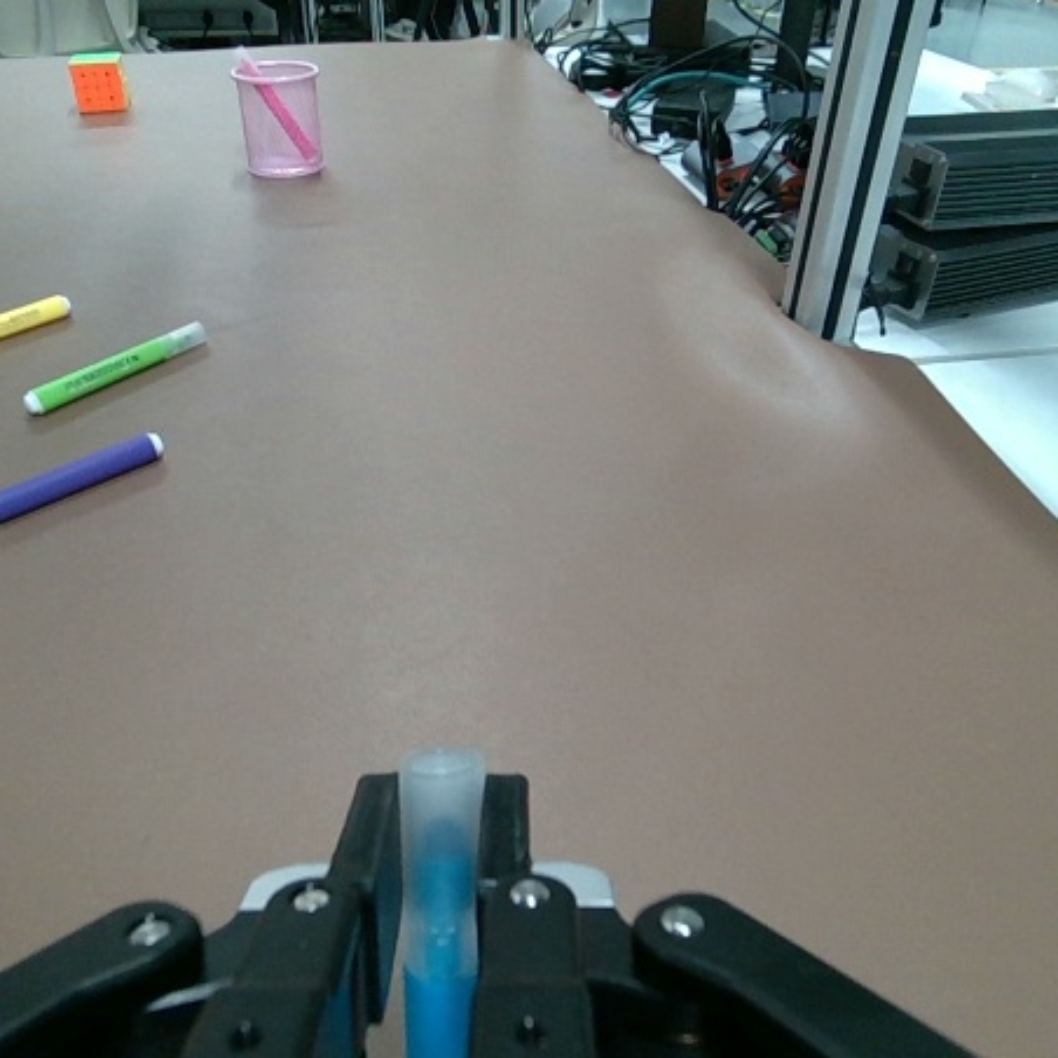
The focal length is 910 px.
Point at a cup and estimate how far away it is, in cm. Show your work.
Position in the image: (279, 97)
Opposite edges: (242, 121), (317, 117)
Apparent size = √((317 - 242)² + (121 - 117)²) = 75 px
True size ≈ 7.6 cm
Distance from the camera = focal length × true size / apparent size = 910 × 7.6 / 75 = 92.2 cm
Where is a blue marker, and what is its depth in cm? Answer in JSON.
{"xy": [441, 782], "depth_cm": 14.7}
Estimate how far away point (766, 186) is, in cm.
89.8
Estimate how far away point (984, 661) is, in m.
0.400
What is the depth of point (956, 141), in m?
0.682
